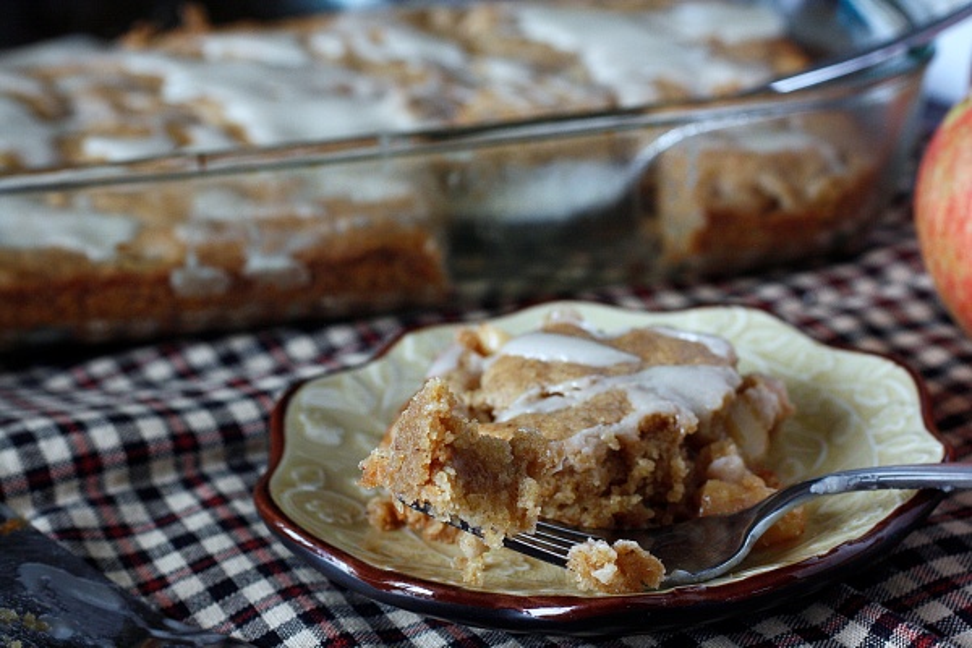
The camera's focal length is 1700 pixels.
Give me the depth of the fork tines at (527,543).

Roughly 38.0 centimeters from the viewpoint.

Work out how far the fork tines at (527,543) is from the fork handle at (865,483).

About 7.8 centimeters, straight-line.

